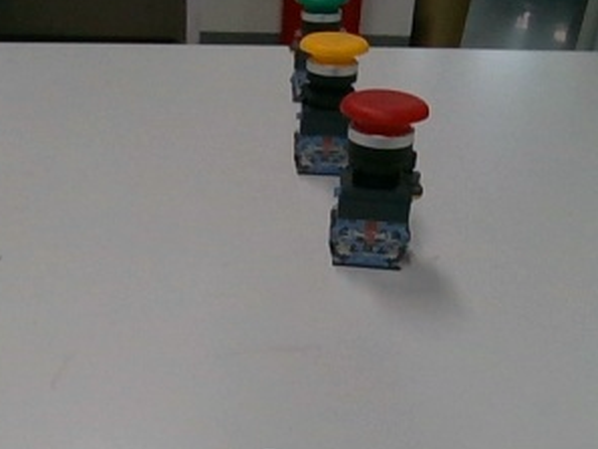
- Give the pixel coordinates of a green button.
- 321,7
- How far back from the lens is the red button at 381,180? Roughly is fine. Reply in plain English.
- About 14 inches.
